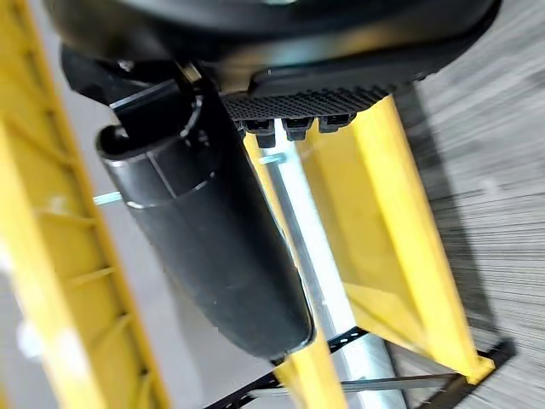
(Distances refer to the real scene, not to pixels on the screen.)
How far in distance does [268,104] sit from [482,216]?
2.687 feet

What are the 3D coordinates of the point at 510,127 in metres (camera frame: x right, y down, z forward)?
(0.535, -0.181, 0.568)

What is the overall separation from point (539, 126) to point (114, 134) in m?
0.769

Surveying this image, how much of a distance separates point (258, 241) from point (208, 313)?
0.091ft

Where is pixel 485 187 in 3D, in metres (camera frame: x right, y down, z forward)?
(0.543, -0.055, 0.646)

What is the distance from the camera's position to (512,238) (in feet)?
2.049

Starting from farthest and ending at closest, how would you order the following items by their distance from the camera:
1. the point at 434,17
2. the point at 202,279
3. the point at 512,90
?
1. the point at 512,90
2. the point at 202,279
3. the point at 434,17

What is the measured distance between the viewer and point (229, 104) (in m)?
0.078

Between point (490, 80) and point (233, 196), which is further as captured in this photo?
point (490, 80)

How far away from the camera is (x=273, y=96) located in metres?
0.071

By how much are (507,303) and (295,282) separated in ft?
2.927

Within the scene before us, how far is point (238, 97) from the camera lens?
2.75 inches

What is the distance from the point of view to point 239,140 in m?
0.061

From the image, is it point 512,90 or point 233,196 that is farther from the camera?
point 512,90

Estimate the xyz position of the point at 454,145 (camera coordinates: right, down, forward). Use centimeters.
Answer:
(49.0, -17.0, 68.6)

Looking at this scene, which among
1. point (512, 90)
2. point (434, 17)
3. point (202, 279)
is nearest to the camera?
point (434, 17)

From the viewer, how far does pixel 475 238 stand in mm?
704

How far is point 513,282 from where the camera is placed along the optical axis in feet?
2.125

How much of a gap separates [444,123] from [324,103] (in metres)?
0.791

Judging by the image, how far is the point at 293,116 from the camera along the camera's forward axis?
9.1 centimetres

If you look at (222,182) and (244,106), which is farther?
(244,106)

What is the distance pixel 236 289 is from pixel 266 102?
0.175 ft

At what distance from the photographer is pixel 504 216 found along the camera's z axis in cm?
62.6
